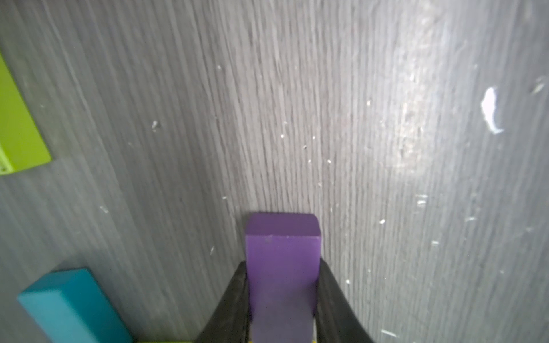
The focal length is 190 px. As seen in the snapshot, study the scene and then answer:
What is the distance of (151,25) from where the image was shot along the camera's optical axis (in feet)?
0.217

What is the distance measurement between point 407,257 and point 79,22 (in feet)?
0.516

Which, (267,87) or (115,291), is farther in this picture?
(115,291)

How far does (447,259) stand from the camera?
8.7 cm

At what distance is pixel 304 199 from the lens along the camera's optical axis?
0.083 m

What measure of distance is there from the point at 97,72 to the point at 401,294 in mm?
162

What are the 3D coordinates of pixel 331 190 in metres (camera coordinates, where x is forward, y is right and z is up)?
(0.081, 0.022, -0.010)

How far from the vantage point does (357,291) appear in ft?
0.318

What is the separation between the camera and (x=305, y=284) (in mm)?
80

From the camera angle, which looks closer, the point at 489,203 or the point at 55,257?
the point at 489,203

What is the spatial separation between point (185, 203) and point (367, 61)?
91 millimetres

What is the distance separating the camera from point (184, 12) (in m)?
0.064

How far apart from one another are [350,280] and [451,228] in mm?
49

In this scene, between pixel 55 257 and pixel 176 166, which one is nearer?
pixel 176 166

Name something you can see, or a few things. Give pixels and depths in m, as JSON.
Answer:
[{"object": "purple block", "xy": [282, 237], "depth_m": 0.074}, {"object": "blue block", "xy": [74, 306], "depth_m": 0.101}]

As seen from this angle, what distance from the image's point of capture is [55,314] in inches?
3.96

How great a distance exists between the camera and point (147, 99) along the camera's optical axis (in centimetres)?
7.4

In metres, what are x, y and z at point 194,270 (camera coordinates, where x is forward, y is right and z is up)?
(0.101, -0.045, -0.052)
